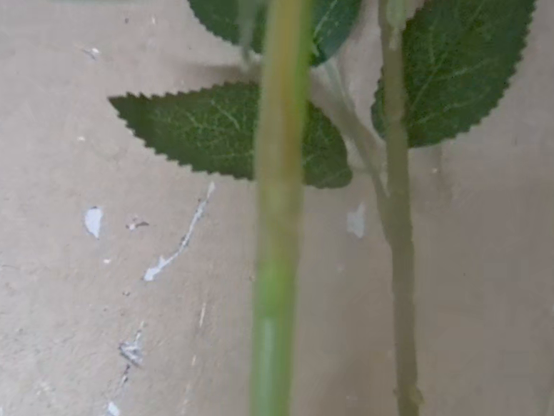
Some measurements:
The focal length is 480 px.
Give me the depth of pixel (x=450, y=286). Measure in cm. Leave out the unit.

12.3

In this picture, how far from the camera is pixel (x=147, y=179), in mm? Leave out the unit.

134

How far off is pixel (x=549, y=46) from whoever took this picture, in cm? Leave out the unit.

13.7

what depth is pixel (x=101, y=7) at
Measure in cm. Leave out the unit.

14.6

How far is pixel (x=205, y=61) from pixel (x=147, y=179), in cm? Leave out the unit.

3.5

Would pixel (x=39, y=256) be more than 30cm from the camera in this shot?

No.

